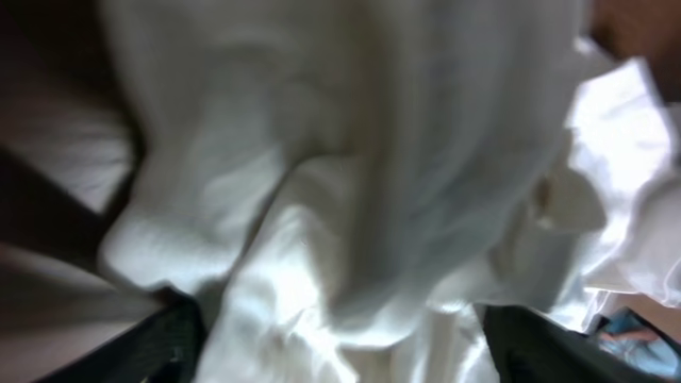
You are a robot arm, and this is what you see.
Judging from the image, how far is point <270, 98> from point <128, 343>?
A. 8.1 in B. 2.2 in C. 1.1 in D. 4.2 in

B.

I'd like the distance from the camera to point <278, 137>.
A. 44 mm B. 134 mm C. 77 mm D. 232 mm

C.

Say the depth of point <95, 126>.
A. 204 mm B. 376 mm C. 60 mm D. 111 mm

C.

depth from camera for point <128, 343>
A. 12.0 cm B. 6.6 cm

B.

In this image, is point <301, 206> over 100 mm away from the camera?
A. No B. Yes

A.

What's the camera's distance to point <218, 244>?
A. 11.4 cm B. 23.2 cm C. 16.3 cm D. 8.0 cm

D.

